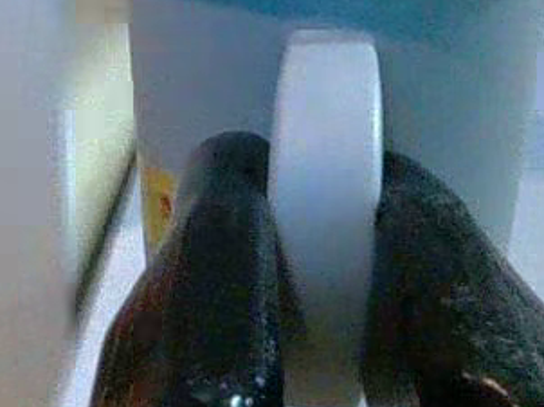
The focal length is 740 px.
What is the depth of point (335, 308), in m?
0.077
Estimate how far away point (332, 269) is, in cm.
7.6
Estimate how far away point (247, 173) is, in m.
0.084
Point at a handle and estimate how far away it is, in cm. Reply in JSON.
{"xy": [326, 152], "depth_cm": 7.8}
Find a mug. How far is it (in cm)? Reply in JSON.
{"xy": [343, 35], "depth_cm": 9.5}
